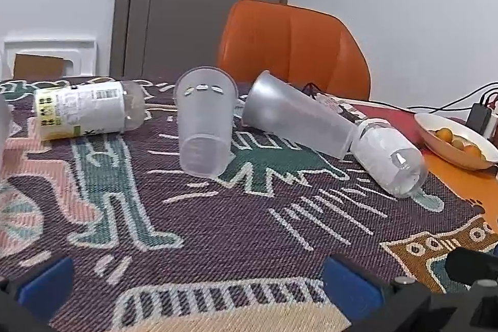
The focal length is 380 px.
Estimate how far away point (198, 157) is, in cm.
40.5
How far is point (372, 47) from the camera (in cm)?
133.3
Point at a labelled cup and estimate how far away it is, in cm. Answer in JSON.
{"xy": [205, 92], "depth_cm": 46.2}
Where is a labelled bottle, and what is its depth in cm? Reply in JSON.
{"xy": [74, 110], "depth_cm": 41.8}
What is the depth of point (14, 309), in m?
0.08
